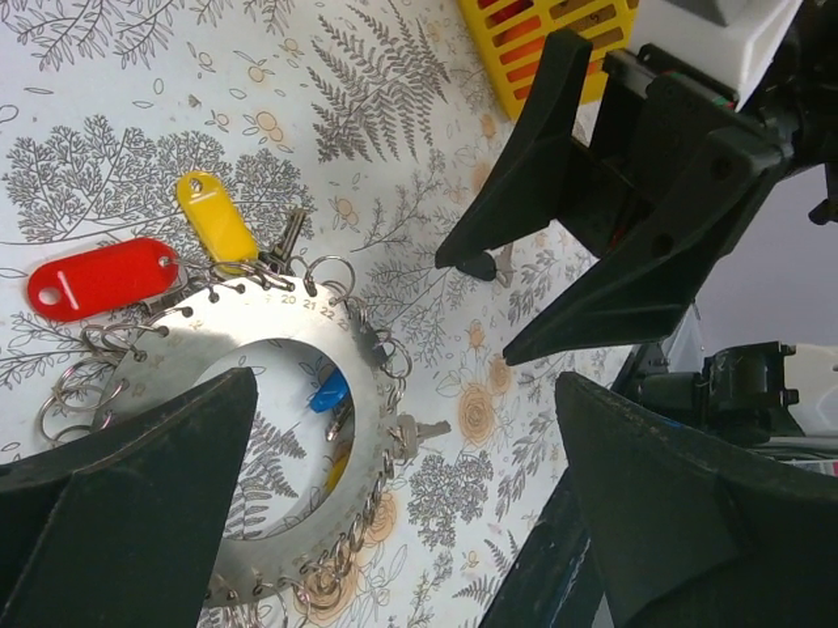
(1) If you covered the right half of this photo with your hand, would most of the red key seen at (71,288) still be visible?
Solution: Yes
(2) For a person standing where the camera is and facing the same way, which hand, left or right, is nearer to the small yellow key seen at (204,202)?
Solution: Left
(3) A person stands across from the camera looking straight at it. To that person, is the small yellow key seen at (204,202) on the left or right side of the red key seen at (71,288)?
Solution: Left
